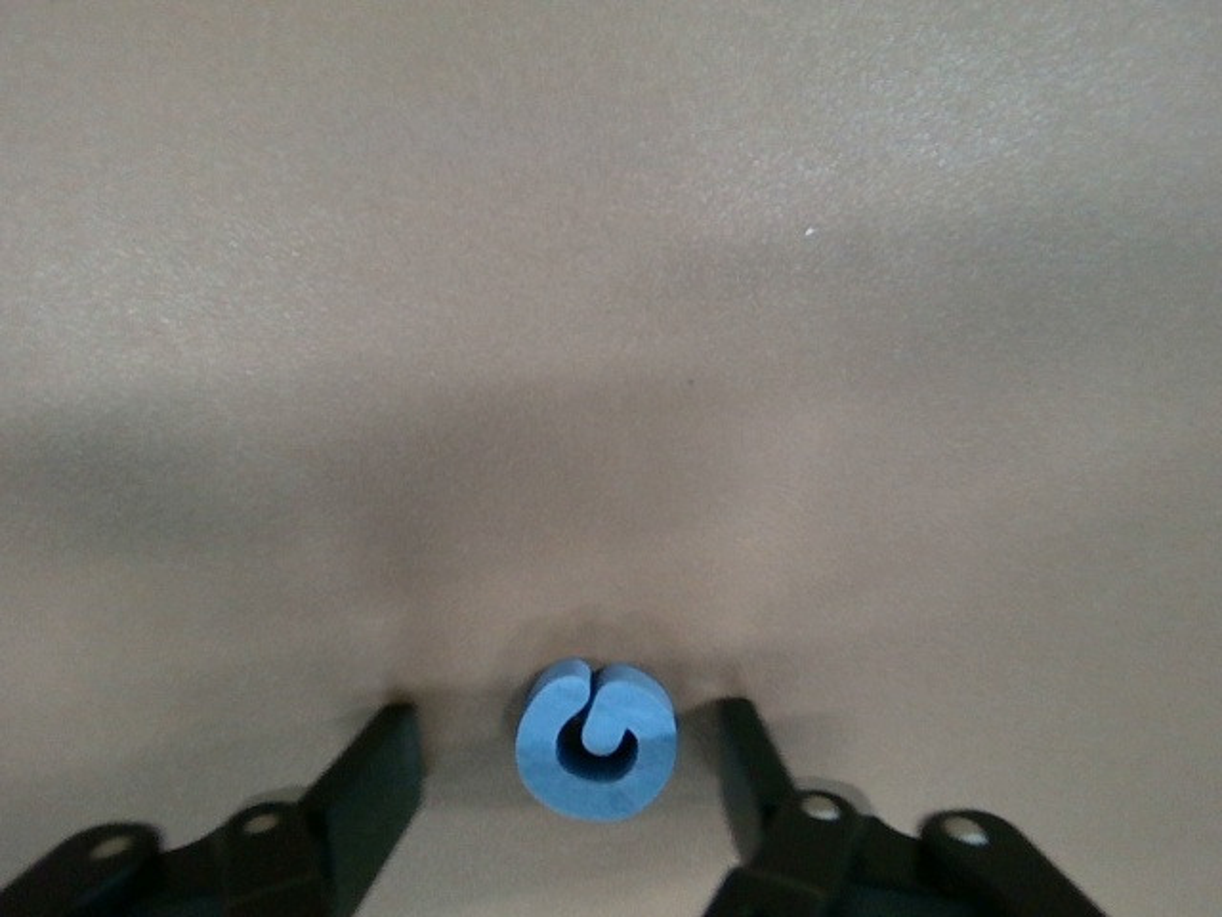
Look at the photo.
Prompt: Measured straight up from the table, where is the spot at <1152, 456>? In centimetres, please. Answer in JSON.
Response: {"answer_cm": 0.0}

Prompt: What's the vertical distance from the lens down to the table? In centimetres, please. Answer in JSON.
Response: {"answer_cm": 13.8}

